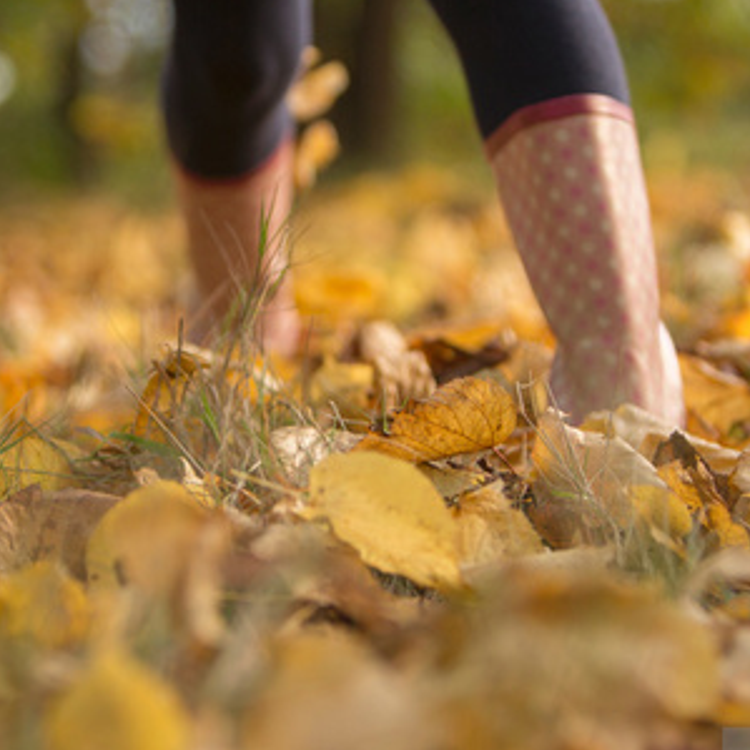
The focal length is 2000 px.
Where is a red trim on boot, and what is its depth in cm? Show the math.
Position in the image: (553, 114)
Endpoints: (485, 141), (625, 104)
Size in pixels = sqrt((625 - 485)^2 + (141 - 104)^2) = 145 px
Physical size: about 8.3 cm
Distance from the camera = focal length * physical size / size in pixels = 2000 * 8.3 / 145 = 114.5 cm
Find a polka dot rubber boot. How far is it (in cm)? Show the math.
Position in the image: (588, 252)
Endpoints: (550, 101), (628, 402)
Size in pixels = sqrt((628 - 550)^2 + (402 - 101)^2) = 311 px
Physical size: about 17.6 cm
Distance from the camera = focal length * physical size / size in pixels = 2000 * 17.6 / 311 = 113.2 cm
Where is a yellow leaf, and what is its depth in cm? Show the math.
Position in the image: (447, 422)
Endpoints: (357, 450), (515, 405)
Size in pixels = sqrt((515 - 357)^2 + (450 - 405)^2) = 164 px
Physical size: about 8.4 cm
Distance from the camera = focal length * physical size / size in pixels = 2000 * 8.4 / 164 = 102.4 cm
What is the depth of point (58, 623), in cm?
81.2
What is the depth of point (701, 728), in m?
0.74
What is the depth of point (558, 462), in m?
0.98
